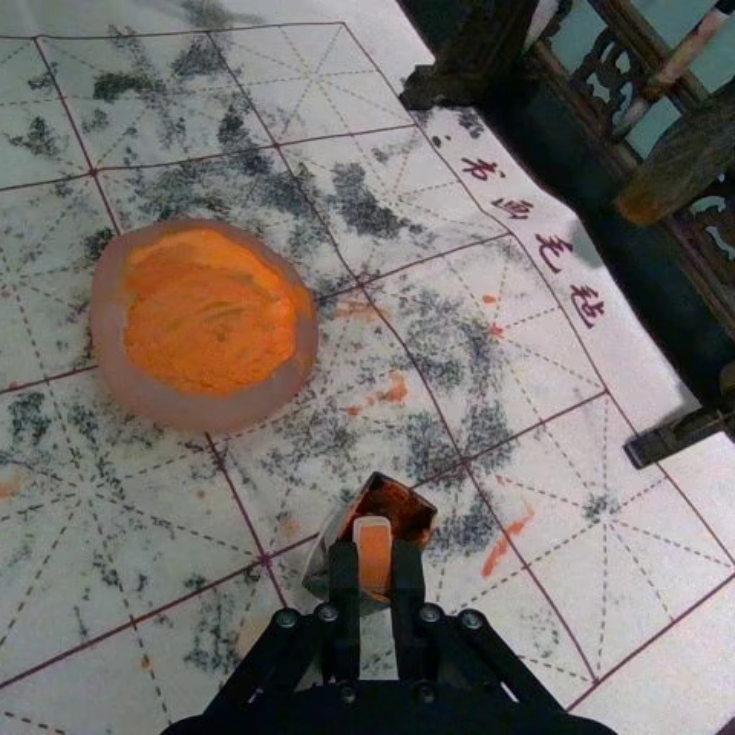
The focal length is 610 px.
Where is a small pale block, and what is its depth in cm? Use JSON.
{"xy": [374, 527], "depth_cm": 15.8}
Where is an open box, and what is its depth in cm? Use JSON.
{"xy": [398, 499], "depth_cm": 19.1}
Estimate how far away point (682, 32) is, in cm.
38.6
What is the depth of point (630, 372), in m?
0.318
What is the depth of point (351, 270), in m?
0.302
